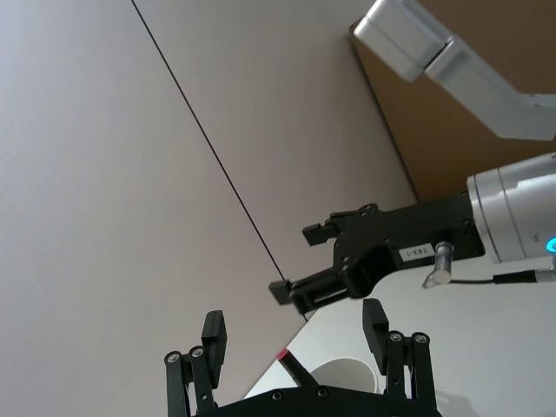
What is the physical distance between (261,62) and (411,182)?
608mm

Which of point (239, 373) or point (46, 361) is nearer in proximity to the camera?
point (46, 361)

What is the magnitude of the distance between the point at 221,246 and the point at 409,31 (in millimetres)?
474

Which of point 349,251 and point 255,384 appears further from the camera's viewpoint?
point 255,384

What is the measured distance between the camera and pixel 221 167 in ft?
2.011

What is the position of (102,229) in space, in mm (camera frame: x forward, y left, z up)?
(462, 241, -36)

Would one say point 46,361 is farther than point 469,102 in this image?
Yes

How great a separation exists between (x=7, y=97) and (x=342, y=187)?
0.643m

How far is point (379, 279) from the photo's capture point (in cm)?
23.9

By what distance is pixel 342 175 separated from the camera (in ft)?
2.740

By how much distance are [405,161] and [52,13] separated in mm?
855

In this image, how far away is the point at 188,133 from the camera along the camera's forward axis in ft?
1.902

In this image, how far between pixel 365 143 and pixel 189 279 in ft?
2.006

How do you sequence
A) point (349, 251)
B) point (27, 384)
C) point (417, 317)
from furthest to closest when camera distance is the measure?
point (417, 317)
point (27, 384)
point (349, 251)

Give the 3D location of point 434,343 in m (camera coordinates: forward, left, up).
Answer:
(0.468, -0.214, -0.194)

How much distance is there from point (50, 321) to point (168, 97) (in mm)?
367

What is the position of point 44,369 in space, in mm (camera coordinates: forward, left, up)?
(393, 272, -193)

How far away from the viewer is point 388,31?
0.166m

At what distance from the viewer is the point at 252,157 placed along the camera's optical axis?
26.03 inches

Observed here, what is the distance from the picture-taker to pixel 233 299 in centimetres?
57.6

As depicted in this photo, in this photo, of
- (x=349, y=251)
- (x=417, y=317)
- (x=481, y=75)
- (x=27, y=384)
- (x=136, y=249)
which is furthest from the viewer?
(x=417, y=317)

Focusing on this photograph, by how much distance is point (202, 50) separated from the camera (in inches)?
24.72

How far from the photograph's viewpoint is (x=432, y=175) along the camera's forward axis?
93.8 centimetres
